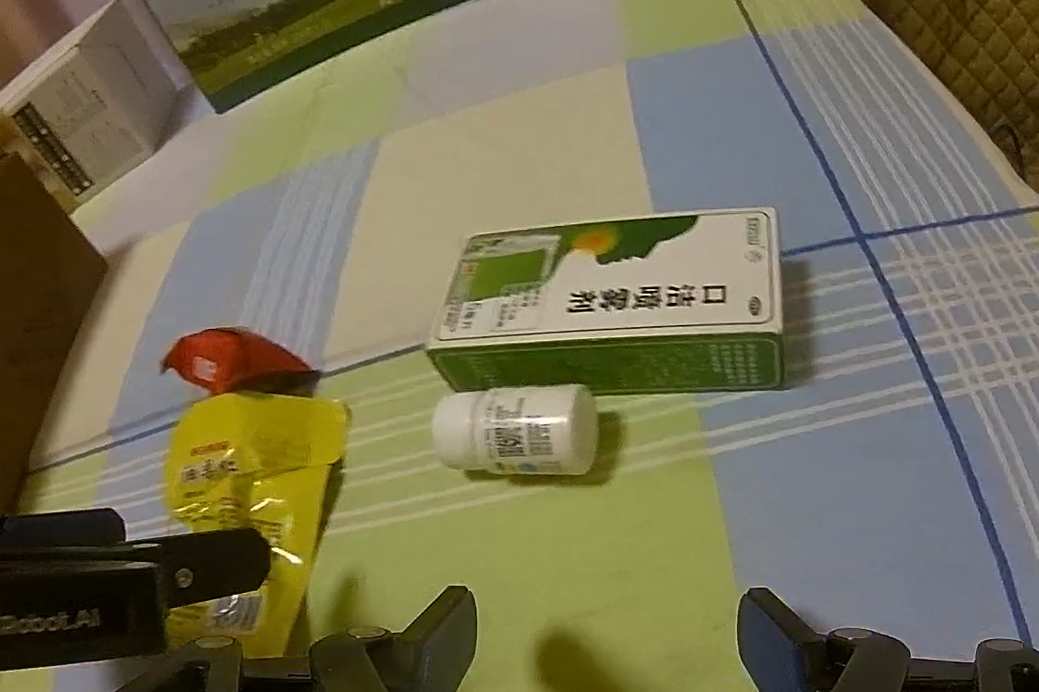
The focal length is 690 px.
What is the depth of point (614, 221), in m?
0.228
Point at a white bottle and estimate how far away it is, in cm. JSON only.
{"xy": [517, 433], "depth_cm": 19.9}
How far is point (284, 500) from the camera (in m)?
0.226
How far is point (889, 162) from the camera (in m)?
0.257
